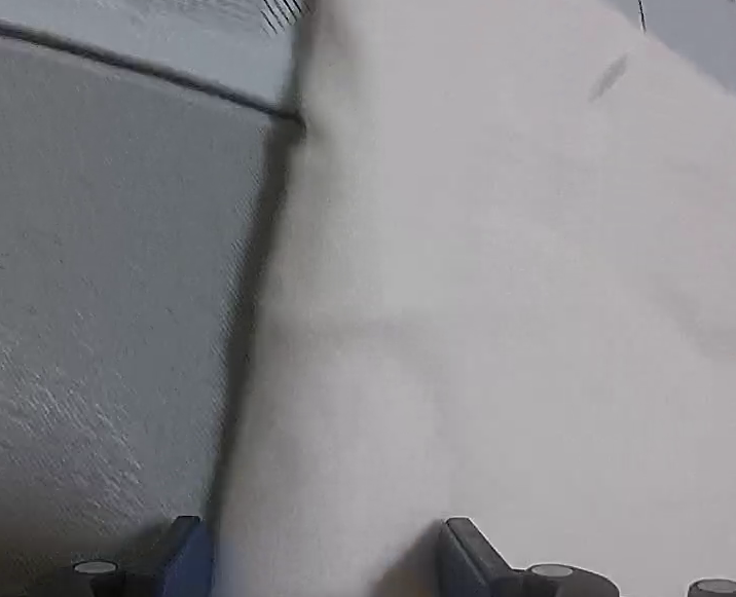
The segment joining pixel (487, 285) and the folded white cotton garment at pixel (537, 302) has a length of 1.6cm.
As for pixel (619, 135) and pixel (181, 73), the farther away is pixel (619, 135).
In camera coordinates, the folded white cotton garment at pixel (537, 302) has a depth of 19.9cm.
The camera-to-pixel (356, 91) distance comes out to 20.5cm.
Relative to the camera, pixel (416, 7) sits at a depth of 22.5cm.
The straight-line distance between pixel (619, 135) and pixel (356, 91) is 9.1cm.
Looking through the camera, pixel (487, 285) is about 19.4cm away.
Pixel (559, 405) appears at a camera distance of 19.2cm.
